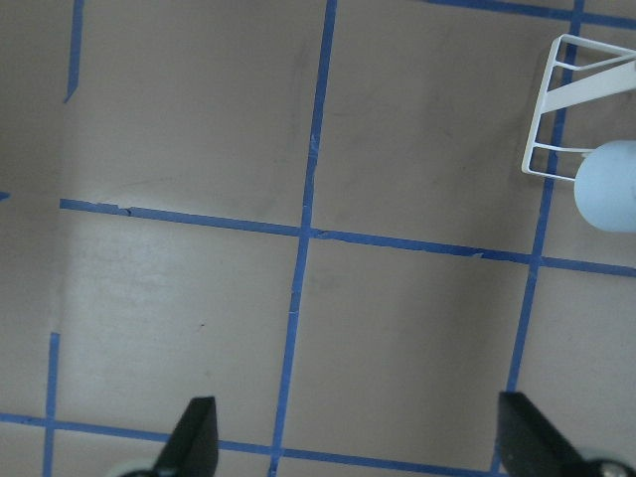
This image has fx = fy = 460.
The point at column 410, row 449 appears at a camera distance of 49.7 centimetres.
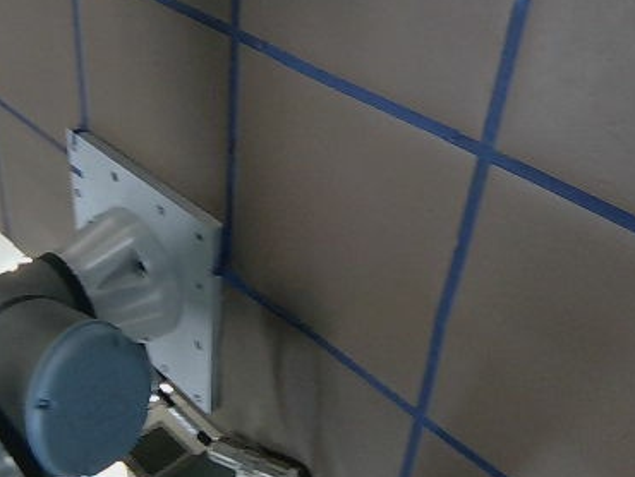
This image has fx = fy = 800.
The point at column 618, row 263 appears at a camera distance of 46.1 centimetres.
